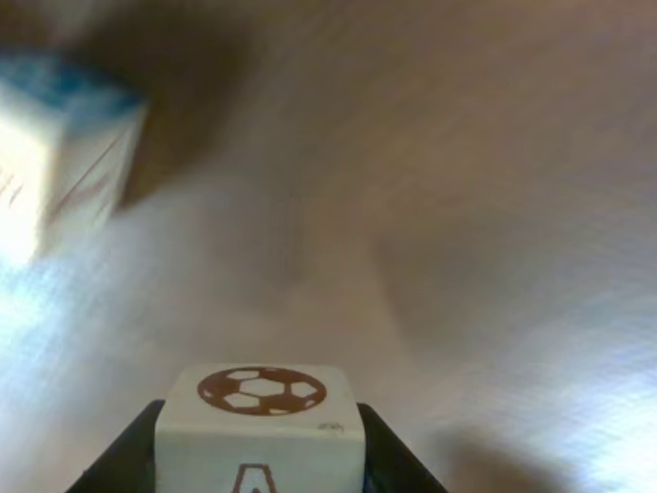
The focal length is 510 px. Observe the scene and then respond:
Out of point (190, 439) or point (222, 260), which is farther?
point (222, 260)

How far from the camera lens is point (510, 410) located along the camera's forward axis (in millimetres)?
122

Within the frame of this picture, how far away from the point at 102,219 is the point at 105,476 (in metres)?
0.07

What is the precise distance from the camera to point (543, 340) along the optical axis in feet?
0.38

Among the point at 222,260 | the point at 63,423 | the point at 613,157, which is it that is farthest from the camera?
the point at 63,423

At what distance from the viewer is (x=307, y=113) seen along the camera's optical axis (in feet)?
0.35

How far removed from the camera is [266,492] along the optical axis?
78 millimetres

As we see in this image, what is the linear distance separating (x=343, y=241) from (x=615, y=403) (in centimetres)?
6.7

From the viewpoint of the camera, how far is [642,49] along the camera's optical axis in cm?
9.3

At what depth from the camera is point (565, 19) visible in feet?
0.30

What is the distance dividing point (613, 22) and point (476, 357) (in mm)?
70

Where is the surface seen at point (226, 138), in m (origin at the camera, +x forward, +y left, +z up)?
(0.111, 0.023, 0.024)

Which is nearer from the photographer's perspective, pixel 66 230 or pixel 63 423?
pixel 66 230

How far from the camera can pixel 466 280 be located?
0.11 m

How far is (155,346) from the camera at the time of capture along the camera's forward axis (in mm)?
136

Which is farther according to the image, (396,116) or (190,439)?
(396,116)

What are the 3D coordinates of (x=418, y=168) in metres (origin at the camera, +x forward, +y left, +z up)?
(0.106, -0.018, 0.016)

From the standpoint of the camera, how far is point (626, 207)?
0.10 m

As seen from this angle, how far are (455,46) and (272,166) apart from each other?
0.04m

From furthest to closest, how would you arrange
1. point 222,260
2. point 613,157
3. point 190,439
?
point 222,260, point 613,157, point 190,439

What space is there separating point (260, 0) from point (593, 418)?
0.371ft

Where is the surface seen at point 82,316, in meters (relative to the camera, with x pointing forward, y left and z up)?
(0.137, 0.071, -0.020)

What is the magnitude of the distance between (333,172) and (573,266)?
51 millimetres
